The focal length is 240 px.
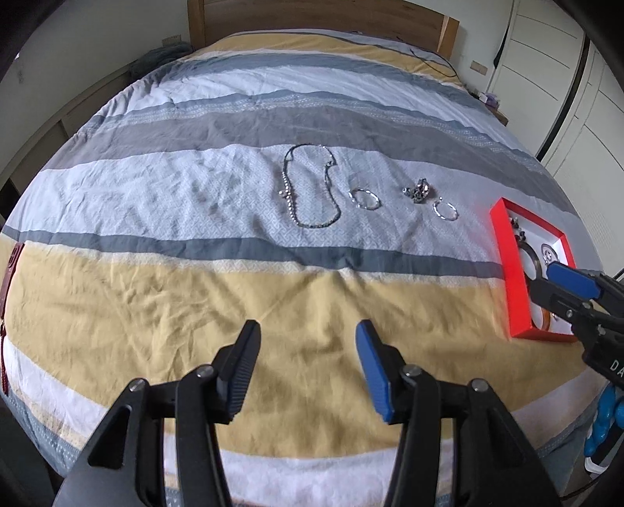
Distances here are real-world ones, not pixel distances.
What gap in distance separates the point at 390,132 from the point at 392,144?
0.160 feet

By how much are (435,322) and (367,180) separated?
199 mm

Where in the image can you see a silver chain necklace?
(310, 187)

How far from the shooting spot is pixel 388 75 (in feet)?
2.246

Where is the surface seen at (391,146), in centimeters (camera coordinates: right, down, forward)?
(14.0, -19.7, 35.3)

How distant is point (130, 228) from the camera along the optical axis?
237mm

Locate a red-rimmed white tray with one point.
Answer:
(515, 273)

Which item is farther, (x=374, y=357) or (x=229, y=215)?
(x=229, y=215)

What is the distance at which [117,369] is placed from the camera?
0.517 feet

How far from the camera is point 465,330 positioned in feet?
0.666

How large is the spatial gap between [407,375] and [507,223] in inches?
12.32

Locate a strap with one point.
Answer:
[8,281]

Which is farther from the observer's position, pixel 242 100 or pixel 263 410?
pixel 242 100

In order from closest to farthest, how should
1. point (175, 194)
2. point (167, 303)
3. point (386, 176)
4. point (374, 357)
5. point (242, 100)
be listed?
point (374, 357)
point (167, 303)
point (175, 194)
point (386, 176)
point (242, 100)

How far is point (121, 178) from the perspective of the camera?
0.286 meters

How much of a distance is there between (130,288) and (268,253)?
0.154m

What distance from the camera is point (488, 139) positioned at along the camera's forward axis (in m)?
0.458

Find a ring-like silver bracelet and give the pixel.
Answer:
(365, 199)

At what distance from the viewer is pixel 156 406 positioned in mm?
61

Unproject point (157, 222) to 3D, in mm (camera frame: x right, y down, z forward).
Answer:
(-182, -48, 244)

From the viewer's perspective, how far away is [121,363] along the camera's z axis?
0.528 feet
